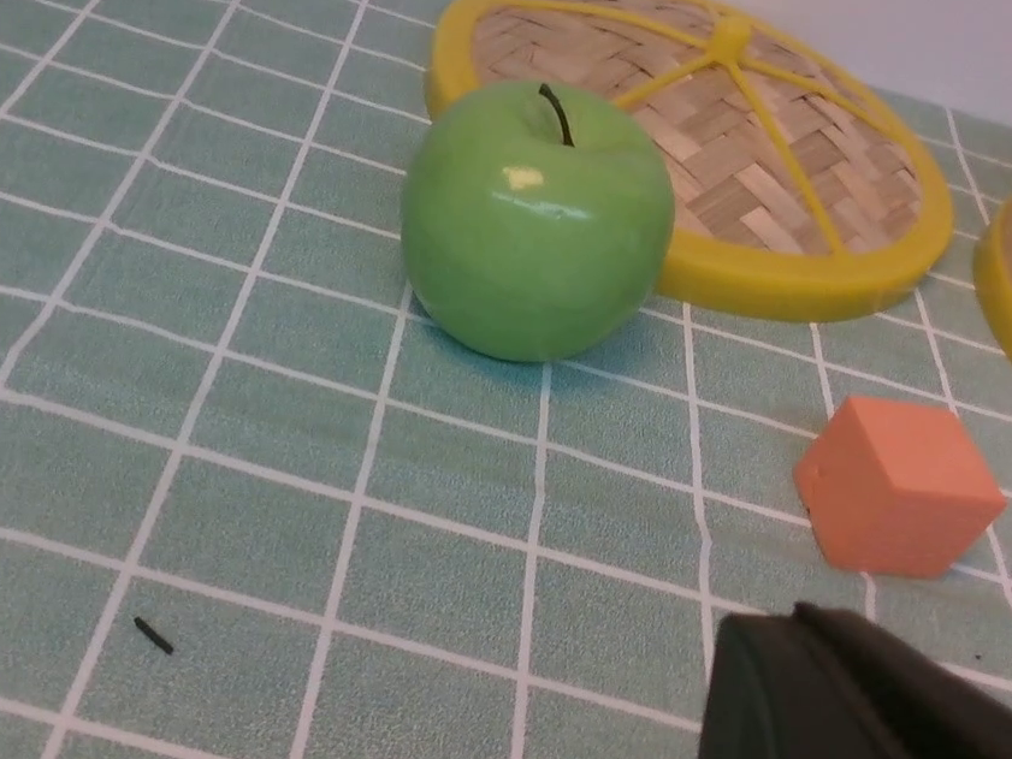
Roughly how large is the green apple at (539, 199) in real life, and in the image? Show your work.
Real size ≈ 8.2 cm
Edge pixels: (497, 358), (570, 86)
Size in pixels = sqrt((570 - 497)^2 + (358 - 86)^2) = 282 px
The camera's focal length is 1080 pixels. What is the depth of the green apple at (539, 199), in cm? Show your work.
Distance = focal length * real size / size in pixels = 1080 * 8.2 / 282 = 31.4 cm
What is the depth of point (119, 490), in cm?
26.7
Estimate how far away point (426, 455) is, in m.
0.304
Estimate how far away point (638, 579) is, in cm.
29.0
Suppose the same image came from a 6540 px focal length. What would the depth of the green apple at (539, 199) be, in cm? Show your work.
Distance = focal length * real size / size in pixels = 6540 * 8.2 / 282 = 190.2 cm
